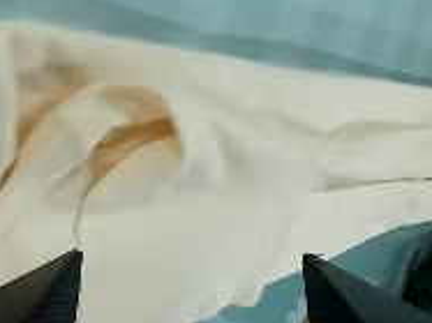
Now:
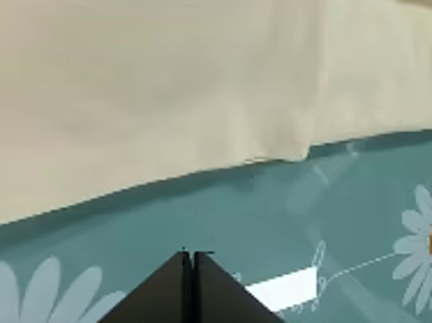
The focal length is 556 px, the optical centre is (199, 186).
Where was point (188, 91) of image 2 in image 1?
[181, 266]
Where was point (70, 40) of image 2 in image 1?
[122, 249]
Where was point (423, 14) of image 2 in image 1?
[329, 187]
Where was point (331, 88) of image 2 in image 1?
[264, 246]
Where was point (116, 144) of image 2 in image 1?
[129, 311]
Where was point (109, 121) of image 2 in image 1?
[129, 297]
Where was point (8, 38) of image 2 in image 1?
[85, 256]
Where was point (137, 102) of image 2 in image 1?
[149, 281]
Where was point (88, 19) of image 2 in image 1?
[136, 233]
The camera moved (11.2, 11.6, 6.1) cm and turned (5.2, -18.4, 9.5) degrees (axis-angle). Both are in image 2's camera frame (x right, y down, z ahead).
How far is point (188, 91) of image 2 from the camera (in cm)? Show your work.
Match in image 1: (181, 266)
Lens distortion: small
With the camera's turn undone = (181, 266) rotated by (-5.2, 18.4, -9.5) degrees = (384, 310)
Shift in y = 310 - 91 = 219 px
Pixels from centre = 310 - 186 = 124 px
Depth = (focal length × move down - pixels from centre × move ahead) / shift = (556 × 11.6 - 124 × 6.1) / 219 = (6449.6 - 756.4) / 219 = 5693.2 / 219 = 26.0 cm
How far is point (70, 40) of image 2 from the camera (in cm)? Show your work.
Match in image 1: (122, 249)
Lens distortion: small
With the camera's turn undone = (122, 249) rotated by (-5.2, 18.4, -9.5) degrees = (318, 299)
Shift in y = 299 - 40 = 259 px
Pixels from centre = 299 - 186 = 113 px
Depth = (focal length × move down - pixels from centre × move ahead) / shift = (556 × 11.6 - 113 × 6.1) / 259 = (6449.6 - 689.3) / 259 = 5760.3 / 259 = 22.2 cm
